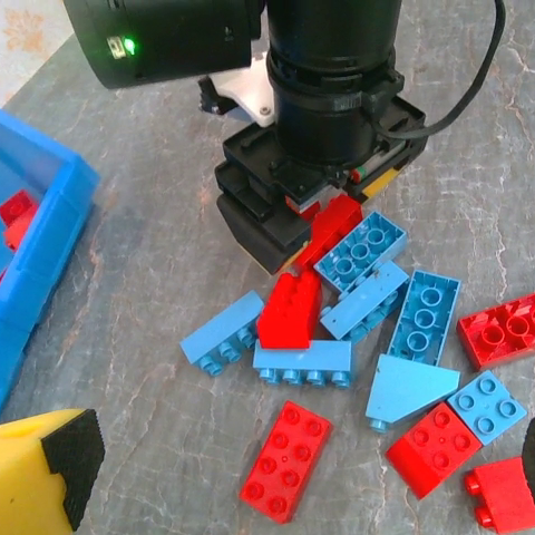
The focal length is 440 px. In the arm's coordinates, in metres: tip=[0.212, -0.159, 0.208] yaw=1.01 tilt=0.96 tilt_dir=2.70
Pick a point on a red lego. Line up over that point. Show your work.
Red lego: at (274, 485)
Going straight down, the gripper lands at: (376, 479)
Gap right in the picture ≈ -0.058 m
Gap up in the picture ≈ -0.003 m
Picture right, in the arm's axes = (cos(yaw), sin(yaw)) = (cos(1.01), sin(1.01)) = (0.532, 0.847)
Picture up, in the arm's axes = (-sin(yaw), cos(yaw)) = (-0.847, 0.532)
Move = gap right * picture right + gap up * picture up = -0.058 * (0.532, 0.847) + (-0.003) * (-0.847, 0.532) = (-0.028, -0.051) m
Goal = tip + move = (0.212, -0.159) + (-0.028, -0.051) = (0.184, -0.210) m
Length of the move = sqrt((-0.028)^2 + (-0.051)^2) = 0.058 m
Lined up before the move (within 0.02 m)? 0.058 >= 0.02, so no
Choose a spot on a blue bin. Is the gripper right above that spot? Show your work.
Blue bin: at (5, 156)
Going straight down, the gripper lands at: (376, 479)
Gap right in the picture ≈ -0.295 m
Gap up in the picture ≈ 0.254 m
Picture right, in the arm's axes = (cos(yaw), sin(yaw)) = (cos(1.01), sin(1.01)) = (0.532, 0.847)
Picture up, in the arm's axes = (-sin(yaw), cos(yaw)) = (-0.847, 0.532)
Move = gap right * picture right + gap up * picture up = -0.295 * (0.532, 0.847) + 0.254 * (-0.847, 0.532) = (-0.372, -0.115) m
Goal = tip + move = (0.212, -0.159) + (-0.372, -0.115) = (-0.160, -0.274) m
Length of the move = sqrt((-0.372)^2 + (-0.115)^2) = 0.389 m
Lined up (within 0.02 m)? 0.389 >= 0.02, so no
